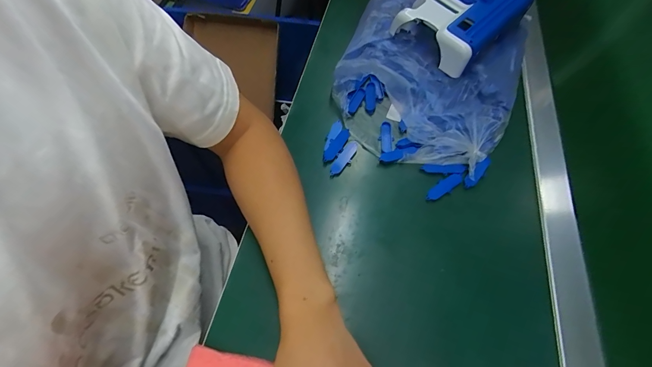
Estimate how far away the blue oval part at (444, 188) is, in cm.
37.4
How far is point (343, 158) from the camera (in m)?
0.401
